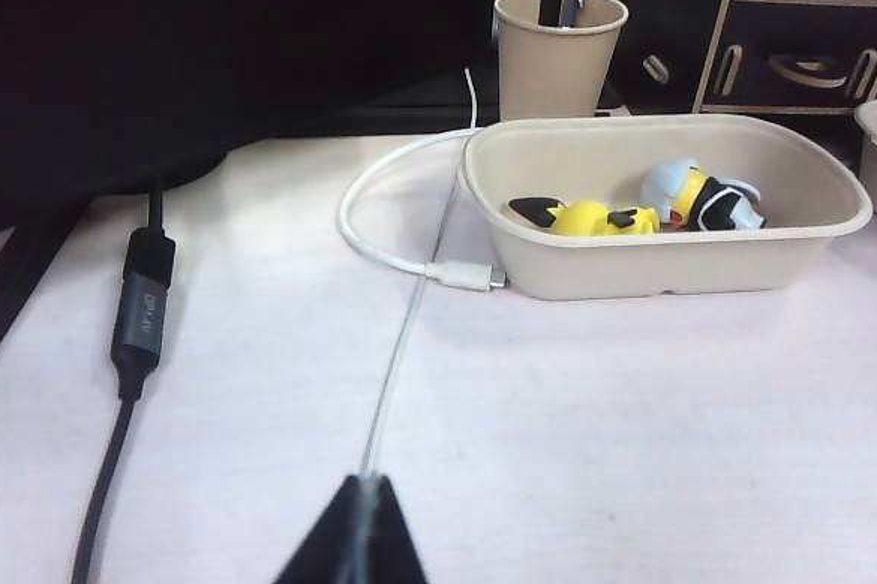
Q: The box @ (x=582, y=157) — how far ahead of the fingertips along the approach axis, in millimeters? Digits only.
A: 292
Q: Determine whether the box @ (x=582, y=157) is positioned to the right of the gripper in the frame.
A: yep
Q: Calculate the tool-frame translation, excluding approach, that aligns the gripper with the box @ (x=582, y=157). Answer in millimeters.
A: 89 to the right, 73 down
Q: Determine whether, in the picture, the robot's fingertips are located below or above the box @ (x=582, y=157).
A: below
